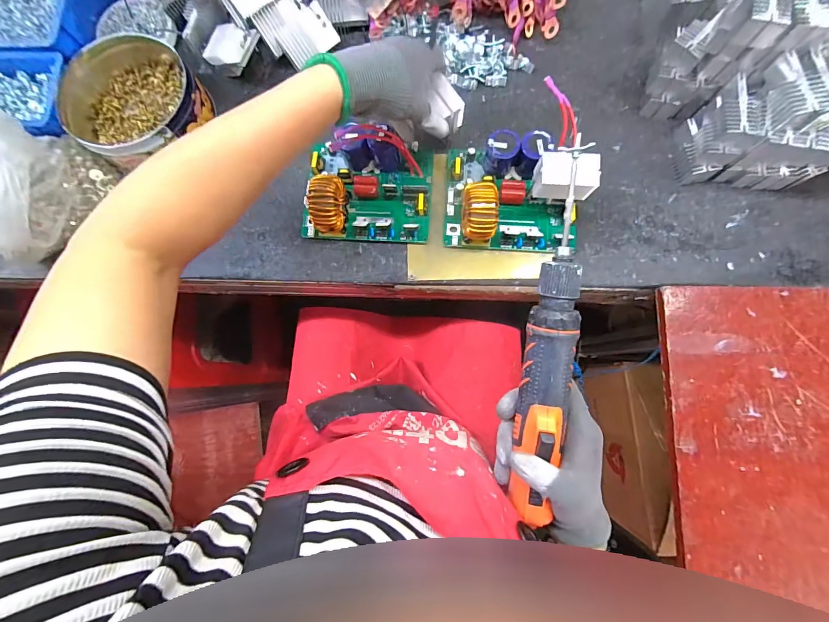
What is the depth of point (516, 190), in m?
0.354
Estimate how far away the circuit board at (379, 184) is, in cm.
40.2
